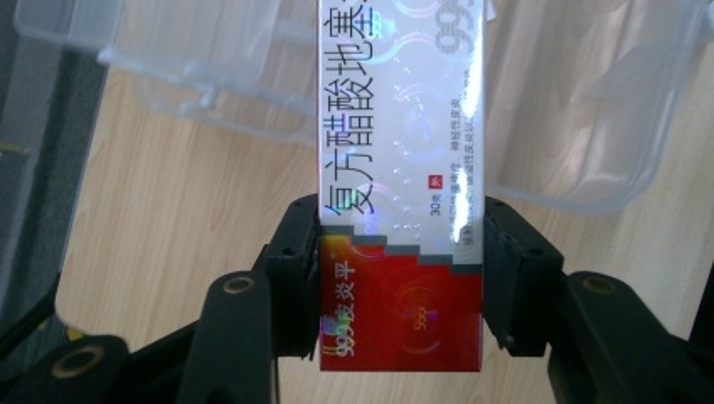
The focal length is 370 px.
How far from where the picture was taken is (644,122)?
280 mm

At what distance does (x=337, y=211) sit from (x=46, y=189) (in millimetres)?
1555

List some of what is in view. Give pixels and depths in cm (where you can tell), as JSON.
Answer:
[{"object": "clear plastic box", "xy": [580, 118]}, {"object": "carton", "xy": [399, 209], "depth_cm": 8.2}]

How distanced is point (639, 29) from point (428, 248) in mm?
320

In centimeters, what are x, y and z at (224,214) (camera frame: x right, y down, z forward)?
(-13.5, 1.2, 37.1)

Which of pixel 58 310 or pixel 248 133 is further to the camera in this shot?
pixel 58 310

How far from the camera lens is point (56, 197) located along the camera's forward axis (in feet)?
4.00

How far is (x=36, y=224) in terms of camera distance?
1.24 m

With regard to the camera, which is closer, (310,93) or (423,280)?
(423,280)

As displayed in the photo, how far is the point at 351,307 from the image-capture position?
8.3 centimetres

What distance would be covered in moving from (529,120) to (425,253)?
0.870 feet

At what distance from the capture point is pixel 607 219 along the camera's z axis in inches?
11.20

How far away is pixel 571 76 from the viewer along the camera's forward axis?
0.29 meters

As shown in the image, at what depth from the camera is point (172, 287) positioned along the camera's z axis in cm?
38.7

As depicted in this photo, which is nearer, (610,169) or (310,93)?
(610,169)

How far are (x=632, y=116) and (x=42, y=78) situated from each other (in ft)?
5.41

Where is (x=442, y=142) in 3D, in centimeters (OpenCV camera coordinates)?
(1.9, -1.3, 8.2)

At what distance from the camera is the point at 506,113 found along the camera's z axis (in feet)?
1.00
